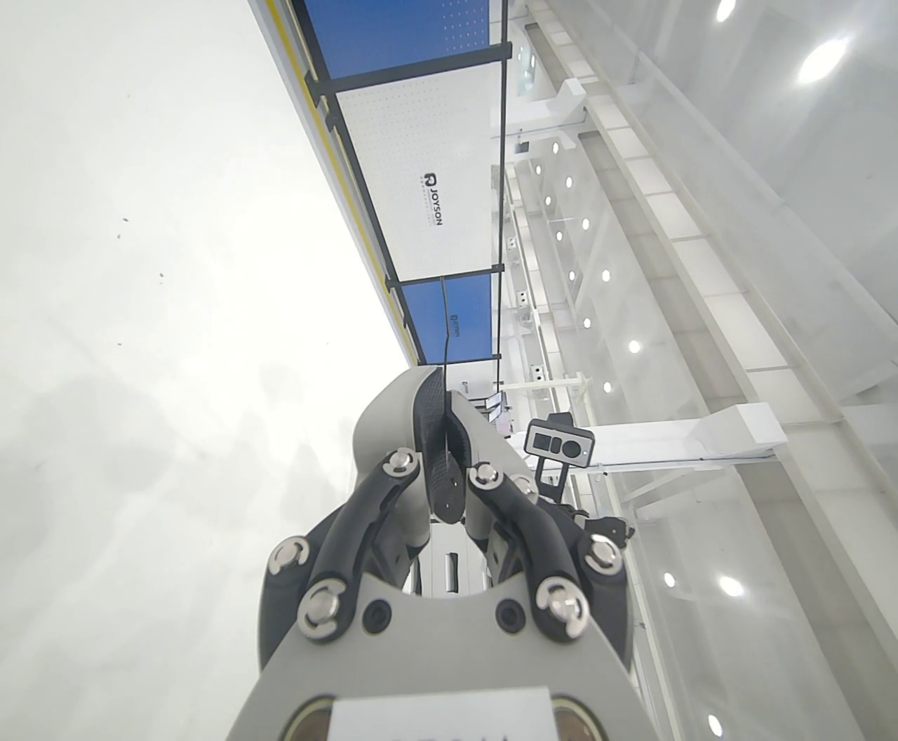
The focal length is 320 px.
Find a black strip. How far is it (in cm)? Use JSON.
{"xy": [497, 52], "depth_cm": 148.1}
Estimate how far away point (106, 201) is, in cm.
15.5
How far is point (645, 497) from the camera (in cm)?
461.5
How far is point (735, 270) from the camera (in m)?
3.580
